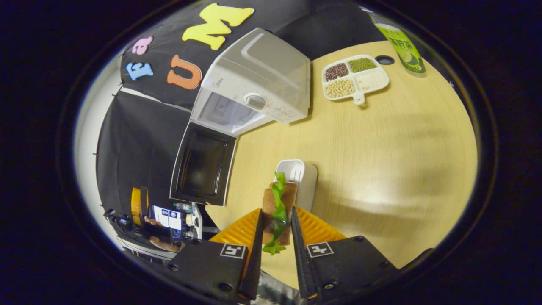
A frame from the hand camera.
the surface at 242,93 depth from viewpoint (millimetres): 228
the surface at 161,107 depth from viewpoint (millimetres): 777
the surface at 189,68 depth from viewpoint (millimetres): 527
